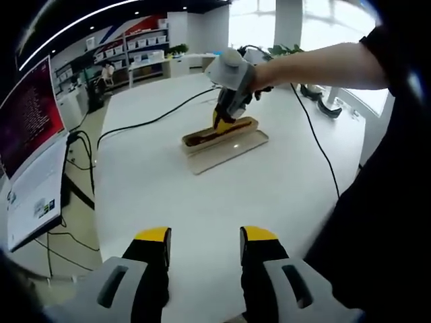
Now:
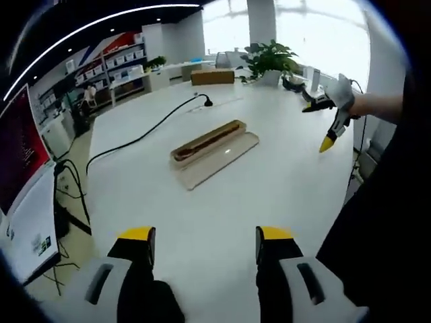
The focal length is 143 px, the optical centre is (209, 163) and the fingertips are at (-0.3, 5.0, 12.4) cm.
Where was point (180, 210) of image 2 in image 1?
[183, 193]
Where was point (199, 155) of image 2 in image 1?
[208, 143]
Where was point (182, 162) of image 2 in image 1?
[192, 148]
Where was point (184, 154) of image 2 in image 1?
[194, 141]
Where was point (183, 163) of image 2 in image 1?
[192, 149]
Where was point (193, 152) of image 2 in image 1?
[204, 140]
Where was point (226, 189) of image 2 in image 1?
[230, 179]
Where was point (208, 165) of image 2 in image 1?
[216, 154]
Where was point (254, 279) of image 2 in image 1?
[239, 280]
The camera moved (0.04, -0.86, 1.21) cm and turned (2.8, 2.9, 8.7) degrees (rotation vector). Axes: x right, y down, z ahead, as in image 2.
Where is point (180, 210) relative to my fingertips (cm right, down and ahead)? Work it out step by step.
Match in image 1: (183, 193)
Lens distortion: small
Without the rotation = (183, 193) rotated by (-2.8, -2.9, -8.7) degrees = (181, 205)
Shift in y = 205 - 210 = -5 px, too small to triangulate
Depth ≈ 25.1 cm
Right of the camera ≈ -5.5 cm
Down from the camera ≈ 8.9 cm
From the fingertips = (right, down, depth) - fingertips = (-5.5, 8.9, 25.1) - (-0.3, 5.0, 12.4) = (-5.2, 3.9, 12.7) cm
Between the fingers? no
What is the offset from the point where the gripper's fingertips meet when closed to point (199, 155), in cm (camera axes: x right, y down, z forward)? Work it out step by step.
Match in image 1: (208, 143)
Lens distortion: small
Without the rotation = (208, 143) rotated by (-2.8, -2.9, -8.7) degrees = (198, 151)
Shift in y = 151 - 155 = -4 px, too small to triangulate
Depth ≈ 34.3 cm
Right of the camera ≈ -2.6 cm
Down from the camera ≈ -1.9 cm
From the fingertips = (right, down, depth) - fingertips = (-2.6, -1.9, 34.3) - (-0.3, 5.0, 12.4) = (-2.3, -6.9, 21.9) cm
Between the fingers? no
